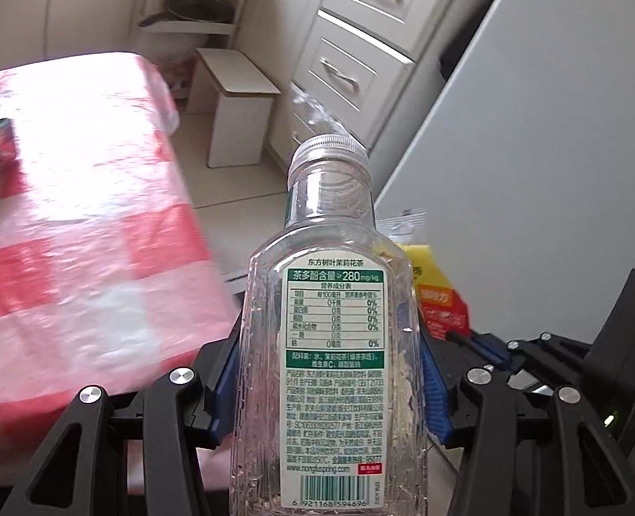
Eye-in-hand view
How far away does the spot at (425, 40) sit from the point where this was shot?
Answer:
The camera is 19.4 inches from the spot at (425, 40).
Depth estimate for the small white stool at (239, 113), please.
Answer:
It's roughly 32.7 inches from the lens.
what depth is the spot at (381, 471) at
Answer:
It's about 2.6 inches away.
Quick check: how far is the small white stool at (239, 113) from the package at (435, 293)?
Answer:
Best guess: 31.9 inches.
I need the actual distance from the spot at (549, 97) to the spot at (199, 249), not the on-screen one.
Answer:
I'd say 15.2 inches.
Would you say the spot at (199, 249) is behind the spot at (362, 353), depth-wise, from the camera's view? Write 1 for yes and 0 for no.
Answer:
1
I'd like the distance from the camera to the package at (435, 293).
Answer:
I'd estimate 8.2 inches.
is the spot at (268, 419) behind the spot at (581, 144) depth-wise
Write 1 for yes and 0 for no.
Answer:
0
